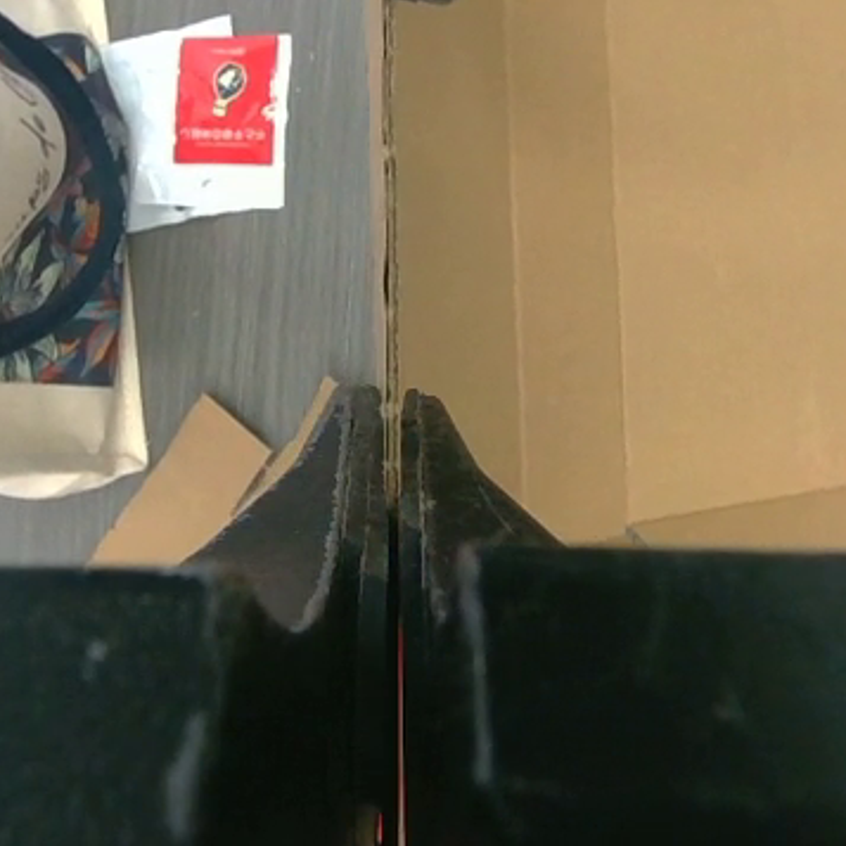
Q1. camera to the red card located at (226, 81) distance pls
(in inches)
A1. The red card located at (226, 81) sits about 22.6in away.

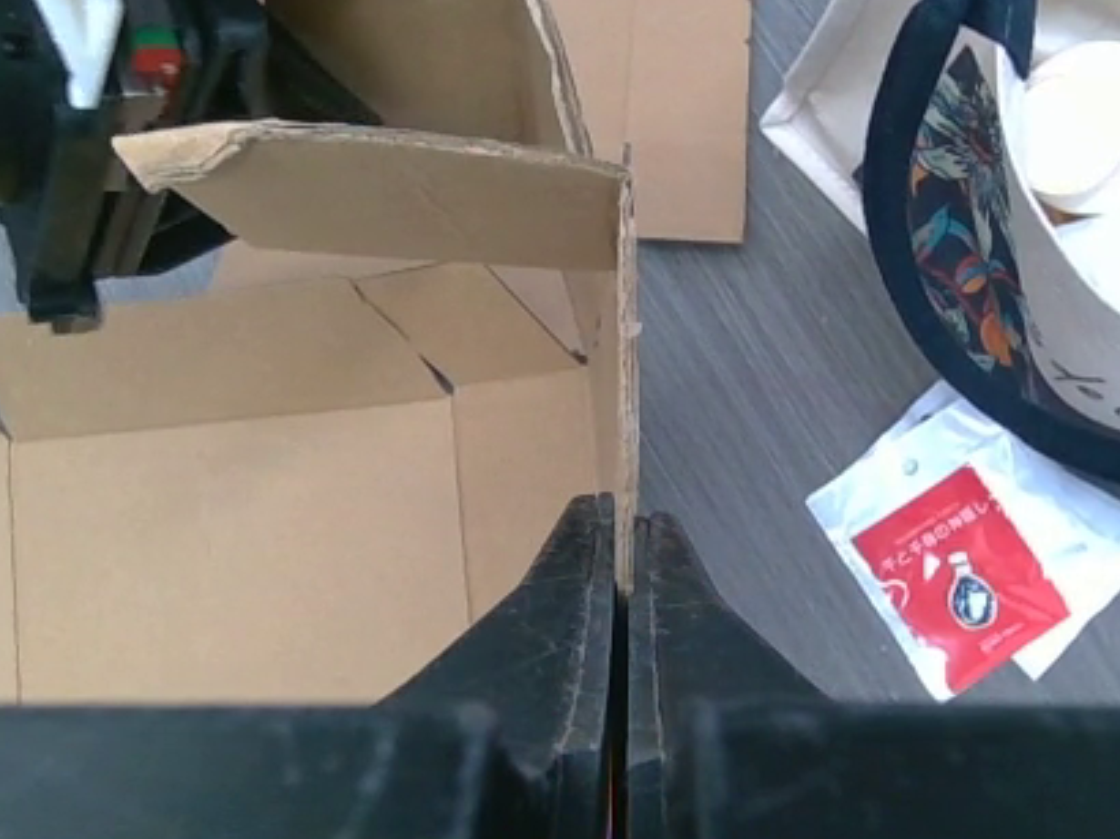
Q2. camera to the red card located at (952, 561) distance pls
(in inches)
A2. The red card located at (952, 561) sits about 18.6in away.

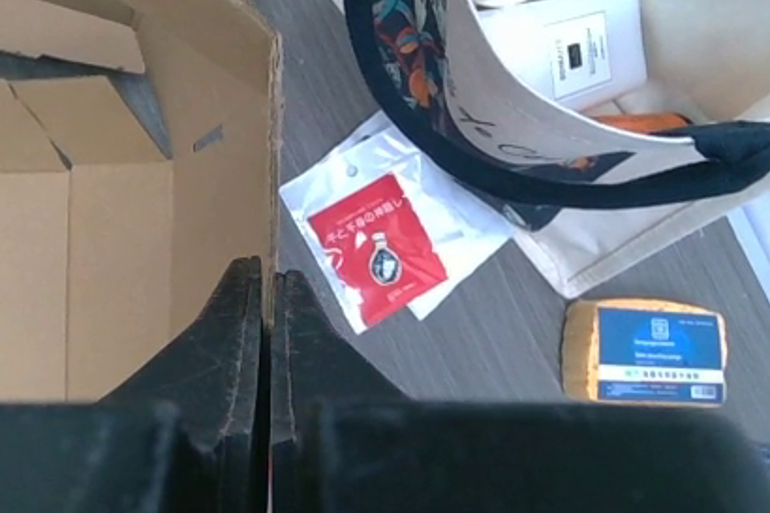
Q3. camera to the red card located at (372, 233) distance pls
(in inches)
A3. The red card located at (372, 233) sits about 18.7in away.

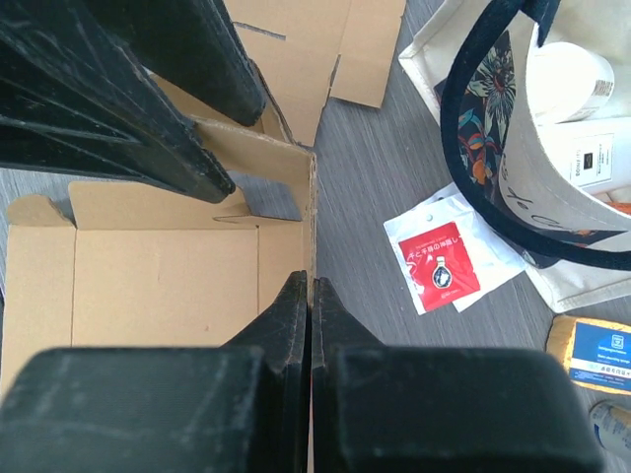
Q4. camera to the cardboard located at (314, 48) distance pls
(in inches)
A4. The cardboard located at (314, 48) sits about 16.6in away.

